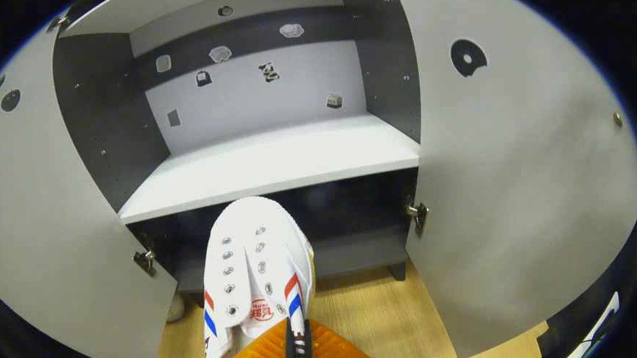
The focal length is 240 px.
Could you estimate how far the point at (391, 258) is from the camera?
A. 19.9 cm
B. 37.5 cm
B.
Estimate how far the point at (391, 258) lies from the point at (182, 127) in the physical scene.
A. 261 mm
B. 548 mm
B.
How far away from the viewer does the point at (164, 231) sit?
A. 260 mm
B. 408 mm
B.
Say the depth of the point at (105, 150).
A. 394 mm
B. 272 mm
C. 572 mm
B.
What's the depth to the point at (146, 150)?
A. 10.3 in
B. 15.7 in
B.
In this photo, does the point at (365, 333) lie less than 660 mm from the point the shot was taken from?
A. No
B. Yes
B.
